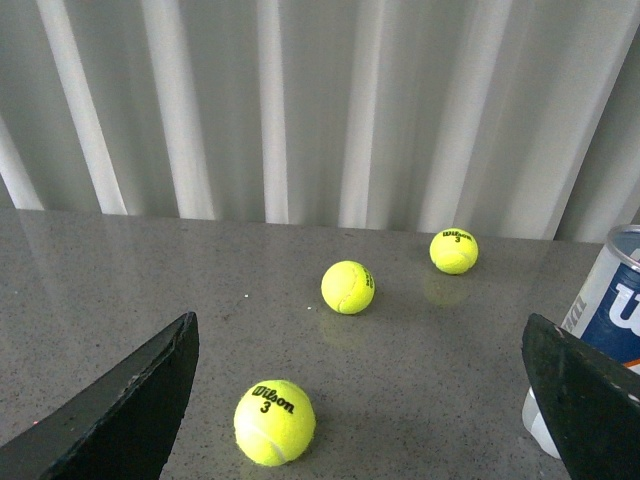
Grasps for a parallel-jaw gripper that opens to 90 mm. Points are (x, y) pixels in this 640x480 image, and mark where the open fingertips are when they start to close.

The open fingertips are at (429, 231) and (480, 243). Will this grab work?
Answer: No

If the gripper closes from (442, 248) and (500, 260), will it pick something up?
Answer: No

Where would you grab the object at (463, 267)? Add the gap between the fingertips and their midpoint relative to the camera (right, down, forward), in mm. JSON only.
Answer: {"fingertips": [[425, 246], [483, 258]], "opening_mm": 84, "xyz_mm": [199, 9, 592]}

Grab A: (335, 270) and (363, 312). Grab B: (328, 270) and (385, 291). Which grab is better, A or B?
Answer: A

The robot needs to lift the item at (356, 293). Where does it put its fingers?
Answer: [[318, 279], [376, 302]]

